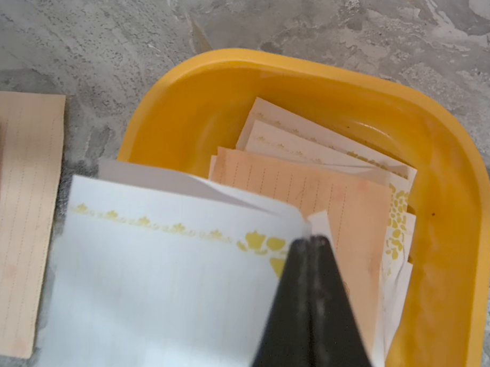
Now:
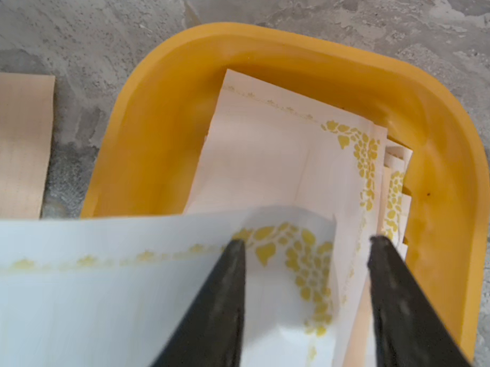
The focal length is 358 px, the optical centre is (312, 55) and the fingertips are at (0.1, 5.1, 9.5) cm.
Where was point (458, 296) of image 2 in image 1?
[463, 315]
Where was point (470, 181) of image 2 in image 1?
[473, 201]
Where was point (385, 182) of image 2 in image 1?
[390, 202]
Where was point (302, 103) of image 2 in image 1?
[307, 126]
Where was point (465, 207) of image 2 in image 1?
[469, 226]
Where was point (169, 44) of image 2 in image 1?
[180, 69]
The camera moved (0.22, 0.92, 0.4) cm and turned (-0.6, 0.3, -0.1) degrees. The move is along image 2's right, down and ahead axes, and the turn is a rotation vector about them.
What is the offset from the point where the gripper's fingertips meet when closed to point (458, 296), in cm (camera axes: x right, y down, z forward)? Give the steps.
Same point in image 1: (463, 315)
Lens distortion: small, but non-square pixels can throw off triangulation
Depth ≈ 14.6 cm
Right of the camera ≈ 6.0 cm
Down from the camera ≈ 9.2 cm
From the fingertips = (right, down, depth) − fingertips = (6.0, 9.2, 14.6) − (0.1, 5.1, 9.5) = (5.9, 4.1, 5.1) cm
Between the fingers? no
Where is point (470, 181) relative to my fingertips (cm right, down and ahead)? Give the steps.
Same point in image 1: (473, 201)
Lens distortion: small, but non-square pixels can throw off triangulation
Depth ≈ 15.2 cm
Right of the camera ≈ 6.7 cm
Down from the camera ≈ 5.0 cm
From the fingertips = (right, down, depth) − fingertips = (6.7, 5.0, 15.2) − (0.1, 5.1, 9.5) = (6.6, -0.1, 5.7) cm
Between the fingers? no
